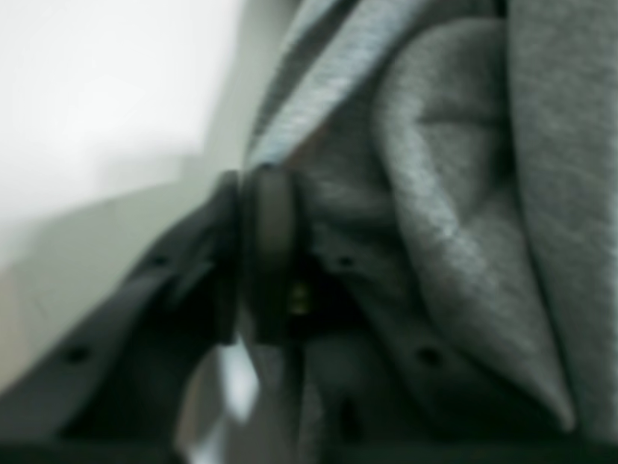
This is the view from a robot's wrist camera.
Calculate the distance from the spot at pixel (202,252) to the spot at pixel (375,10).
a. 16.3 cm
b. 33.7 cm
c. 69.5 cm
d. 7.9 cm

d

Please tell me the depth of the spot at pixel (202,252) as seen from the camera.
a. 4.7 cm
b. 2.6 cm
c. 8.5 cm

c

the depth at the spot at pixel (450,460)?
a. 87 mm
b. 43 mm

b

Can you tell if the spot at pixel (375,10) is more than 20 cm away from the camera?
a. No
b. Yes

a

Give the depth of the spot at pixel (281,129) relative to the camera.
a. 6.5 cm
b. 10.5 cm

b

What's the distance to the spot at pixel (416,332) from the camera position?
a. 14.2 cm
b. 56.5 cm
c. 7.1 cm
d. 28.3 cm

c

